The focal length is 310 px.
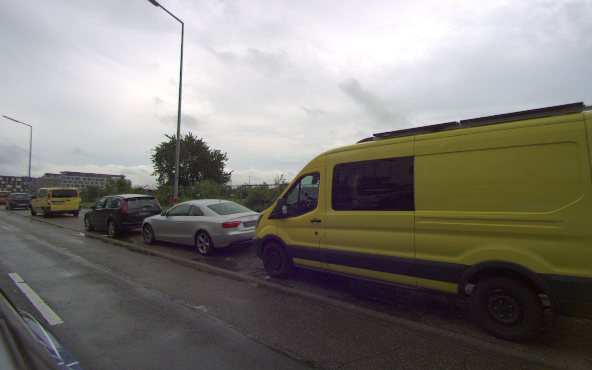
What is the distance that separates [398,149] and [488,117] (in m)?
1.10

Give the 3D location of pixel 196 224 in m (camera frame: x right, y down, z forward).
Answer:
(-2.47, 1.03, 8.05)

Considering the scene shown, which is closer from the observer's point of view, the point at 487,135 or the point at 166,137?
the point at 487,135

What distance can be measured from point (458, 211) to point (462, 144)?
80 cm

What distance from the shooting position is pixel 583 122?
303cm

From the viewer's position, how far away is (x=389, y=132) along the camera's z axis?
14.9ft

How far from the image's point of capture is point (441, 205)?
3.86 m

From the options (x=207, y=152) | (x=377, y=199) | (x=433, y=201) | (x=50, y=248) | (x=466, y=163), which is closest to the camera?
(x=466, y=163)

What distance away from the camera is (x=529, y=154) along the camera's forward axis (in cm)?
330

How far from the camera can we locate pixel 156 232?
366 inches

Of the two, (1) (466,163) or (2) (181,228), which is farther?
(2) (181,228)

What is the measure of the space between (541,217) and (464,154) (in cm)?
100

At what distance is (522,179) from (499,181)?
0.21 meters

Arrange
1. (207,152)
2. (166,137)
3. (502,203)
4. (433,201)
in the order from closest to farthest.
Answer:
(502,203) → (433,201) → (166,137) → (207,152)

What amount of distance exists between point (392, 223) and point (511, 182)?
1449 mm

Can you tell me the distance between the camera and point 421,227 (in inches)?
157

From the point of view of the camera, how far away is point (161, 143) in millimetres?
49947

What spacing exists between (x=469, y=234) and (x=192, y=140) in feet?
162

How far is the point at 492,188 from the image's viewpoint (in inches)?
137

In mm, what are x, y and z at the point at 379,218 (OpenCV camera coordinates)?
(1262, 484, 4392)

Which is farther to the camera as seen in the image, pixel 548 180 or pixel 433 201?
pixel 433 201

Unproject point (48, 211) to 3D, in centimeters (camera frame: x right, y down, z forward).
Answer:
(-1488, 163, 1886)

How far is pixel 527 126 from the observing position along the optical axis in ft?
10.9
